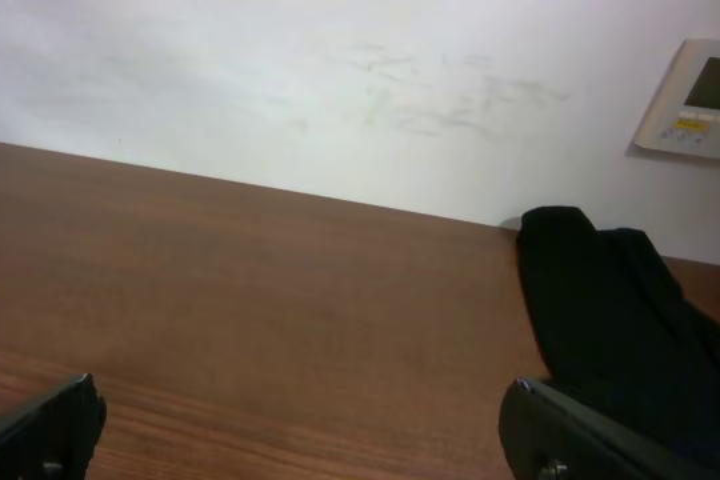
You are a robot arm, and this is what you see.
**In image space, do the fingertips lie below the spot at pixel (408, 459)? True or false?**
False

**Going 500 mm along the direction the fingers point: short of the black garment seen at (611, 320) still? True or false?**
False

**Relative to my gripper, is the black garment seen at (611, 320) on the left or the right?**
Right

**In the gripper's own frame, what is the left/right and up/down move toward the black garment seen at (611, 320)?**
301 mm to the right, 174 mm down

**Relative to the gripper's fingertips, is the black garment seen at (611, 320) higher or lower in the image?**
Higher

